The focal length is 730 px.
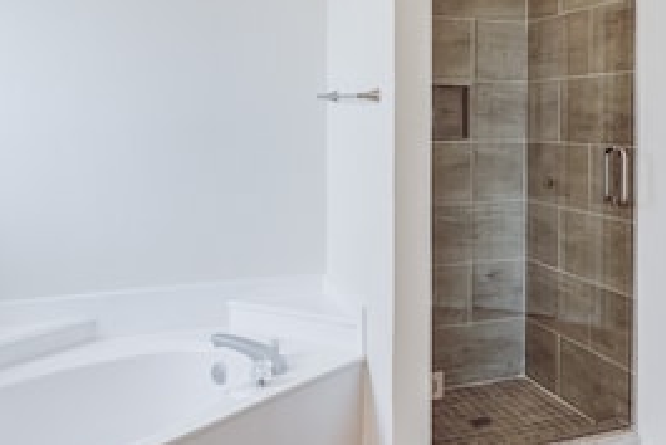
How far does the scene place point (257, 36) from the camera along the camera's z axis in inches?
126

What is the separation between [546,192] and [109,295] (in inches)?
75.8

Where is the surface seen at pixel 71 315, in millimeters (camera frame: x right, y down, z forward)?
(-975, 336, 3181)

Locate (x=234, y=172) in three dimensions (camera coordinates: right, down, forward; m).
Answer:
(-0.39, -0.23, 3.27)

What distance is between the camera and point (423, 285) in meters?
2.51

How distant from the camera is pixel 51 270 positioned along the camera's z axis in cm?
315

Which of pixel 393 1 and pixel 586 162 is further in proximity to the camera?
pixel 586 162

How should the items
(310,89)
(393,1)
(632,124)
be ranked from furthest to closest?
(310,89) > (632,124) > (393,1)

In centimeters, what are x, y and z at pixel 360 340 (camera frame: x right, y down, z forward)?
(12, 42, 279)

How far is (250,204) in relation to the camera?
130 inches

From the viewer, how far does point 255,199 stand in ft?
10.9

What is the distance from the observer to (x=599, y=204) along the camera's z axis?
9.94 ft

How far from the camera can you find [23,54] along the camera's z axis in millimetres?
2986

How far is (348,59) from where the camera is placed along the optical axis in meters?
2.94

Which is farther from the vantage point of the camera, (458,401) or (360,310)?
(458,401)

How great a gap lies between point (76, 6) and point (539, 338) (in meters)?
2.49

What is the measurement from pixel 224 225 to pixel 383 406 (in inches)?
43.9

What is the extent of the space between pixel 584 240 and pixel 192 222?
5.55 ft

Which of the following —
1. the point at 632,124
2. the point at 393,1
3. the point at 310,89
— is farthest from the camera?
the point at 310,89

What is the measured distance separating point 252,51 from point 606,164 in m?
1.59

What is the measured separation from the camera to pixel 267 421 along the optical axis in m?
2.50

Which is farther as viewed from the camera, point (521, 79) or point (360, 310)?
point (521, 79)

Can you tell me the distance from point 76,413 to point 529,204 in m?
2.05
